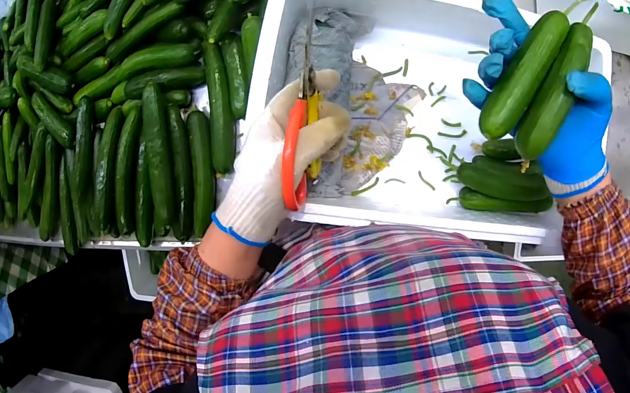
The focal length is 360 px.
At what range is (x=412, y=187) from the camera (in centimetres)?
45.1

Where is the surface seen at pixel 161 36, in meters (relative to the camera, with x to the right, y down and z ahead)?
(-0.224, -0.212, 0.420)

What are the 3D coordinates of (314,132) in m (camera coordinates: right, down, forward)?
(-0.001, -0.053, 0.294)

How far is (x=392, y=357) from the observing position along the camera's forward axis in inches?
7.60

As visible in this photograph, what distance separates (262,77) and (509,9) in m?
0.24

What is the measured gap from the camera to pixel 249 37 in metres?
0.38

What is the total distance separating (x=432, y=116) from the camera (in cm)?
44.1

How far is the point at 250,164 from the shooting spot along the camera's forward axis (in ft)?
1.00

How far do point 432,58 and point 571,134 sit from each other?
238 millimetres

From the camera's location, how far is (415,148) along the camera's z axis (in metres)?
0.45

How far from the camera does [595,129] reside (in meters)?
0.23

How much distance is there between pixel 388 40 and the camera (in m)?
0.43

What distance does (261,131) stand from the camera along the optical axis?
0.31m

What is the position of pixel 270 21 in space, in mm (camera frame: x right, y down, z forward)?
(-56, -182, 344)

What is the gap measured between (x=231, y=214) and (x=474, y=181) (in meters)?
0.29
